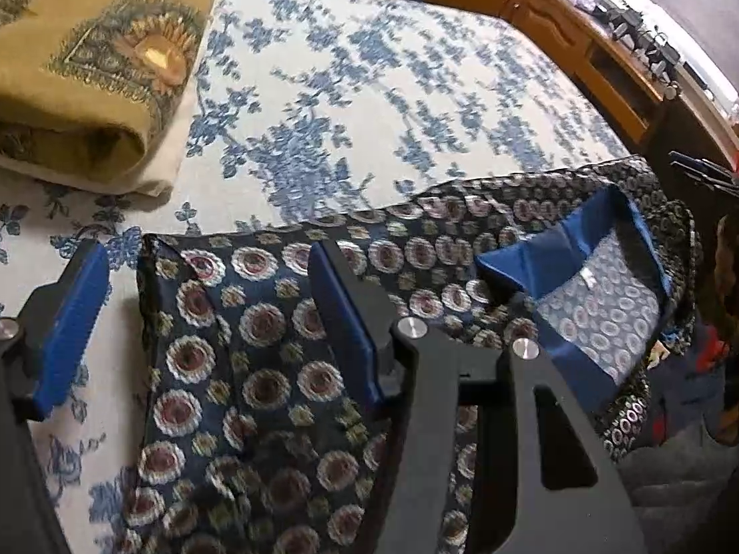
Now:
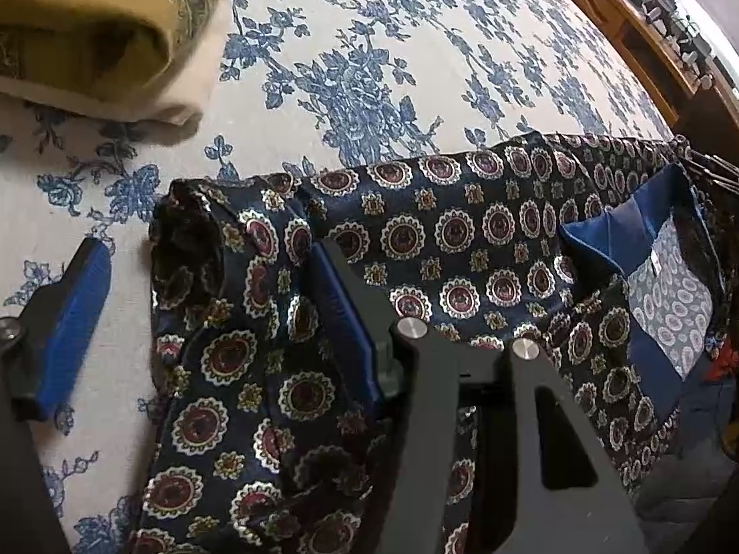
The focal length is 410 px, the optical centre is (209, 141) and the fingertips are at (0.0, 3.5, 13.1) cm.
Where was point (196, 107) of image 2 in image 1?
[167, 182]
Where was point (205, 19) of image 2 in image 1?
[173, 111]
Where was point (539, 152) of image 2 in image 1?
[451, 199]
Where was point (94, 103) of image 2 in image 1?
[91, 183]
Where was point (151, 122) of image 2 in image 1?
[134, 194]
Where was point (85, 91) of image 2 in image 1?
[85, 176]
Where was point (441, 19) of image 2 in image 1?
[383, 80]
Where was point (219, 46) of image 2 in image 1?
[185, 128]
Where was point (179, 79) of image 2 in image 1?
[153, 162]
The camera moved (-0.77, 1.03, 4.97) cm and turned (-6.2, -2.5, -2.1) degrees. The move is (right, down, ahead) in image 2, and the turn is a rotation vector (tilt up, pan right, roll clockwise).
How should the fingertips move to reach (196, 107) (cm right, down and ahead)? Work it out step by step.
Same point in image 1: (167, 182)
Lens distortion: small
Corrected for the turn = (167, 182) rotated by (6.2, 2.5, 2.1) degrees = (185, 136)
Shift in y = 136 - 107 = 29 px
Pixels from centre = 136 - 141 = -5 px
Depth = (focal length * move down - pixels from centre * move ahead) / shift = (410 * 1.03 - (-5) * 4.97) / 29 = (422.3 - (-24.85)) / 29 = 447.15 / 29 = 15.4 cm
Right of the camera = (x - centre x) * depth / focal length = (196 - 209) * 15.4 / 410 = -0.5 cm
Down from the camera = (y - centre y) * depth / focal length = (107 - 141) * 15.4 / 410 = -1.3 cm
From the fingertips = (right, down, depth) - fingertips = (-0.5, -1.3, 15.4) - (0.0, 3.5, 13.1) = (-0.5, -4.8, 2.3) cm
Between the fingers? no
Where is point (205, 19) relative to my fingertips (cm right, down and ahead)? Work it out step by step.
Same point in image 1: (173, 111)
Lens distortion: too large to triangulate
Estimated depth ≈ 14.3 cm
Right of the camera ≈ -0.1 cm
Down from the camera ≈ -4.4 cm
From the fingertips = (right, down, depth) - fingertips = (-0.1, -4.4, 14.3) - (0.0, 3.5, 13.1) = (-0.1, -7.9, 1.2) cm
Between the fingers? no
